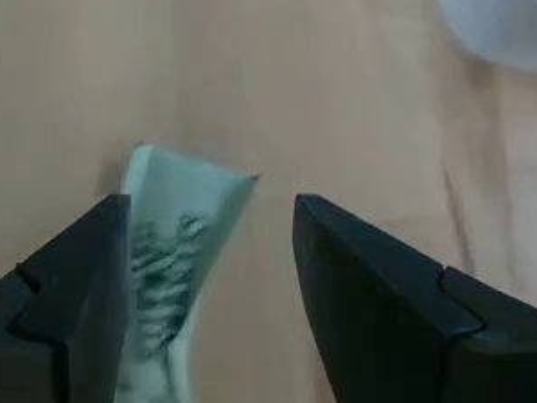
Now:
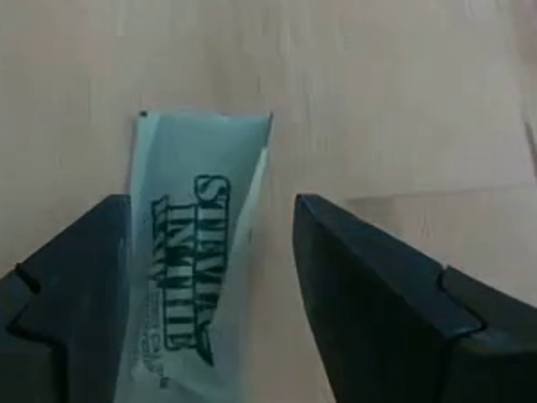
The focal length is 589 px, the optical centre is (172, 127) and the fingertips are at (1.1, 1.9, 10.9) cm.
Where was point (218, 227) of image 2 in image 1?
[191, 261]
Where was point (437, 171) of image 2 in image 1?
[369, 202]
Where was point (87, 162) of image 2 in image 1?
[72, 193]
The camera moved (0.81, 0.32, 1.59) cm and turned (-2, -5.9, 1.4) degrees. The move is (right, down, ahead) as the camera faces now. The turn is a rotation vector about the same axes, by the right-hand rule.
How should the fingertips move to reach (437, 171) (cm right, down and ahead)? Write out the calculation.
Same point in image 1: (369, 202)
Lens distortion: small
With the camera's turn undone = (369, 202) rotated by (2, 5.9, -1.4) degrees = (440, 178)
Disparity in y = 178 − 171 = 7 px, too small to triangulate
Depth ≈ 12.2 cm
Right of the camera = (x − centre x) × depth ÷ focal length = (437 − 172) × 12.2 ÷ 589 = 5.5 cm
Down from the camera = (y − centre y) × depth ÷ focal length = (171 − 127) × 12.2 ÷ 589 = 0.9 cm
Offset = (right, down, depth) − fingertips = (5.5, 0.9, 12.2) − (1.1, 1.9, 10.9) = (4.4, -1.0, 1.3) cm
Would closing now pinch that exact spot? no
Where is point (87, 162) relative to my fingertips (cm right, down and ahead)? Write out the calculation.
Same point in image 1: (72, 193)
Lens distortion: small
With the camera's turn undone = (72, 193) rotated by (2, 5.9, -1.4) degrees = (135, 173)
Disparity in x = 135 − 87 = 48 px
Pixels from centre = 135 − 172 = -37 px
Depth = (focal length × move right − pixels from centre × move ahead) ÷ disparity = (589 × 0.81 − (-37) × 1.59) ÷ 48 = (477.09 − (-58.83)) ÷ 48 = 535.92 ÷ 48 = 11.2 cm
Right of the camera = (x − centre x) × depth ÷ focal length = (87 − 172) × 11.2 ÷ 589 = -1.6 cm
Down from the camera = (y − centre y) × depth ÷ focal length = (162 − 127) × 11.2 ÷ 589 = 0.7 cm
Offset = (right, down, depth) − fingertips = (-1.6, 0.7, 11.2) − (1.1, 1.9, 10.9) = (-2.7, -1.2, 0.3) cm
Would closing now pinch that exact spot? maybe
